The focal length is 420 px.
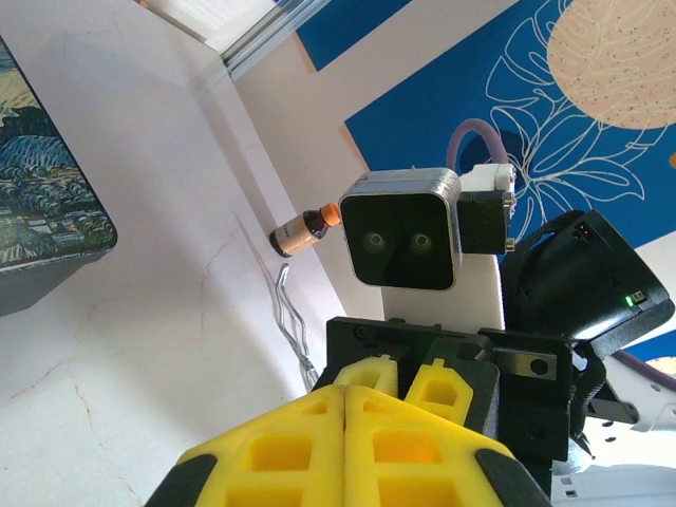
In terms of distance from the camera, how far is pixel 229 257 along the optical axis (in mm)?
481

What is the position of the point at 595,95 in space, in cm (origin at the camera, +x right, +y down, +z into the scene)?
(38.2, -23.4, 61.3)

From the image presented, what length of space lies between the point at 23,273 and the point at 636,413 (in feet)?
1.164

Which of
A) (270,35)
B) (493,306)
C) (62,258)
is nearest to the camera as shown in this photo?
(493,306)

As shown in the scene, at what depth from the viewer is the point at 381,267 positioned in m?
0.165

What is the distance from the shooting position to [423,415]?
0.076 metres

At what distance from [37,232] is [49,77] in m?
0.258

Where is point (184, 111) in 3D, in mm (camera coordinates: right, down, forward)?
(-206, -189, 551)

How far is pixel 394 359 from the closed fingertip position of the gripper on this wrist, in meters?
0.065

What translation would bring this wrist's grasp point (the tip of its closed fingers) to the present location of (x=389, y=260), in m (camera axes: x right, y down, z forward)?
(0.018, -0.032, 0.069)

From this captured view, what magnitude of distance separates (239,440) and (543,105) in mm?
710

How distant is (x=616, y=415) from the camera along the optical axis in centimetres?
25.1

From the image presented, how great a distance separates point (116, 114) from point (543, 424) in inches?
18.37

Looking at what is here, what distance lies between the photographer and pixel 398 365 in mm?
154

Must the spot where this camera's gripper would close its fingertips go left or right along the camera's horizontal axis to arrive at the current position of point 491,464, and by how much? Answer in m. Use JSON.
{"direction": "right", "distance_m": 0.021}

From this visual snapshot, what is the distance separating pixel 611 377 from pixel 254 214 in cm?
44.6

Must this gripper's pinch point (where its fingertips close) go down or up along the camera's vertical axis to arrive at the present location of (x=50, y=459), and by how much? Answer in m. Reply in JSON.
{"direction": "down", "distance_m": 0.085}

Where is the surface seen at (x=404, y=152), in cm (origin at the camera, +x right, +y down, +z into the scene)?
(11.3, -17.3, 71.9)

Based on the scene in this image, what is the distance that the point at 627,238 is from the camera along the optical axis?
60.6cm

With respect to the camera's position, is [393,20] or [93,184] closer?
[93,184]

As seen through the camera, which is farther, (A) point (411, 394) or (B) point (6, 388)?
(B) point (6, 388)

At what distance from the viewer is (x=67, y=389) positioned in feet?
0.864

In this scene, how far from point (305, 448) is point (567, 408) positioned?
123mm

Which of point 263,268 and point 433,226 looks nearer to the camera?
point 433,226

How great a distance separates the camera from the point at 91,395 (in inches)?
10.78

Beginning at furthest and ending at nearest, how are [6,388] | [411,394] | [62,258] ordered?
1. [6,388]
2. [62,258]
3. [411,394]

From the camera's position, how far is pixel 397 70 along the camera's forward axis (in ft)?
2.361
